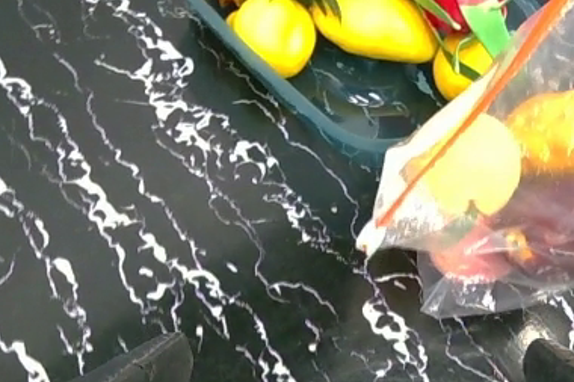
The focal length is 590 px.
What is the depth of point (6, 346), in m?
0.45
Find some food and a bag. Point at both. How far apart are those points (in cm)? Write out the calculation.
Food: pixel (381, 26), depth ≈ 52.2 cm
Bag: pixel (508, 192), depth ≈ 39.7 cm
Offset in the image plane ≈ 18.5 cm
Depth offset = 52.2 - 39.7 = 12.5 cm
Straight-line distance = √(offset in the image plane² + depth offset²) = √(18.5² + 12.5²) = 22.3 cm
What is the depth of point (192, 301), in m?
0.47
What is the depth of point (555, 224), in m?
0.39
